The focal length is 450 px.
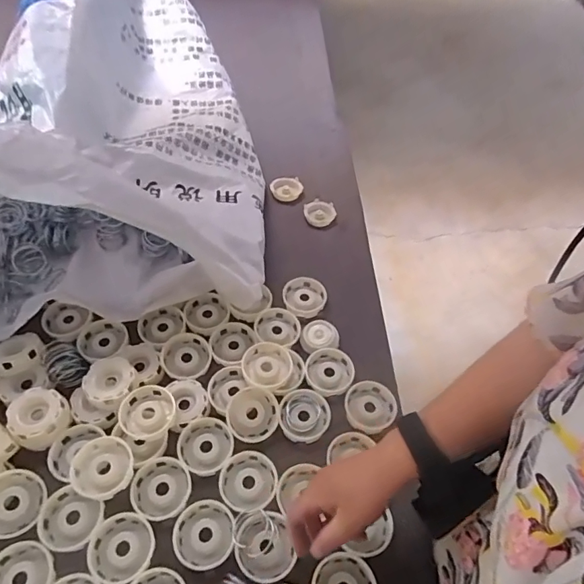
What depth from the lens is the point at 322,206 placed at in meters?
0.797

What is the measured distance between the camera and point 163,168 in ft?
2.279

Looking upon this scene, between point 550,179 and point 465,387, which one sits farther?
point 550,179

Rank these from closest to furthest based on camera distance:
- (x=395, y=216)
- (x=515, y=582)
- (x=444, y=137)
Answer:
1. (x=515, y=582)
2. (x=395, y=216)
3. (x=444, y=137)

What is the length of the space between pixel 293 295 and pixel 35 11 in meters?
0.568

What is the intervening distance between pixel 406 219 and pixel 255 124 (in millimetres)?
715

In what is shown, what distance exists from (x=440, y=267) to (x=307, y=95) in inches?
34.24

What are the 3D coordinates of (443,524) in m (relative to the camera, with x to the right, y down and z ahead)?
(0.136, 0.209, 0.403)

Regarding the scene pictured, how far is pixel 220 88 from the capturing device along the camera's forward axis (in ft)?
2.695

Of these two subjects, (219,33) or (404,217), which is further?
(404,217)

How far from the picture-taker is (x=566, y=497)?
9.24 inches

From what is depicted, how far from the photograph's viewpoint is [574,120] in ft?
7.190

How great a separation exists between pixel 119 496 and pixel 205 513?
0.098 m

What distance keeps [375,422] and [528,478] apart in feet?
1.052

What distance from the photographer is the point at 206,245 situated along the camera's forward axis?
57.9 centimetres

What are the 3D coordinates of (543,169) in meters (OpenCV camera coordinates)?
(1.139, -0.557, 2.036)

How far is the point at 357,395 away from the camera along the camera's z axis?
596 millimetres

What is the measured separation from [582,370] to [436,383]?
120.4cm

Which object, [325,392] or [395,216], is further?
[395,216]

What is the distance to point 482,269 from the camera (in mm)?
1688

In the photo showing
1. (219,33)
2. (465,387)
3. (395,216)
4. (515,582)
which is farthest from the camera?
(395,216)

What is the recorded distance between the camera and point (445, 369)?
1.440 metres

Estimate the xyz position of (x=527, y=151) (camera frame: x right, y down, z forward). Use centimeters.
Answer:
(112.3, -67.0, 214.6)
